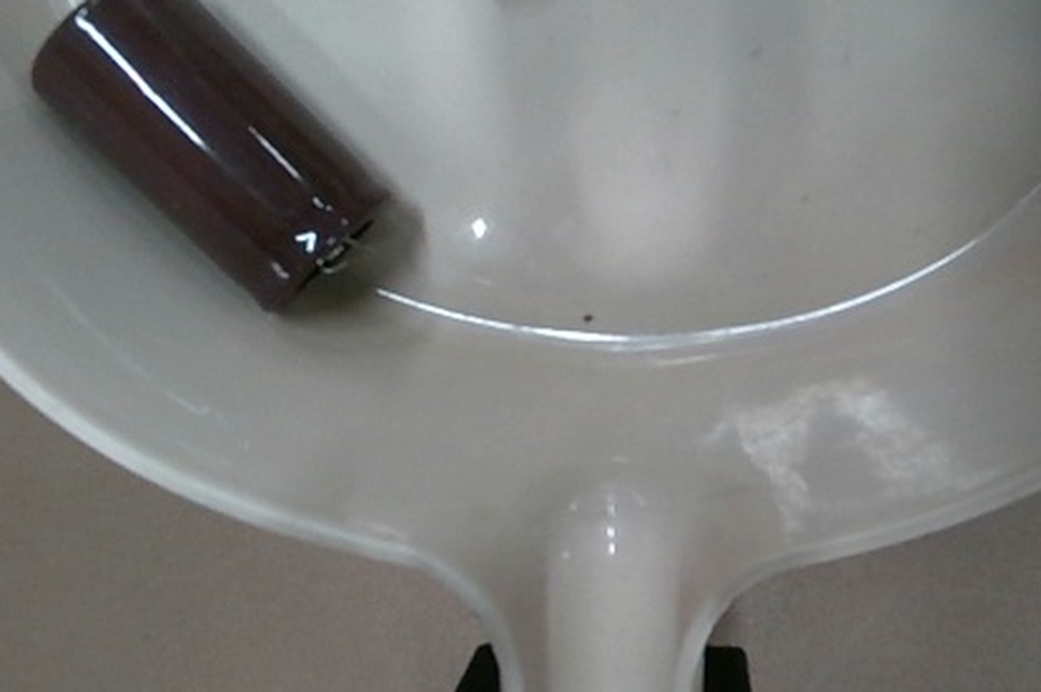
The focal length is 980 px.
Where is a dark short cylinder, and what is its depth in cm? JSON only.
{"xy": [144, 71], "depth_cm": 15.5}
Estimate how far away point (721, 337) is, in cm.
17.8
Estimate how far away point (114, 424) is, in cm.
13.3
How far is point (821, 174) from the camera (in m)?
0.172
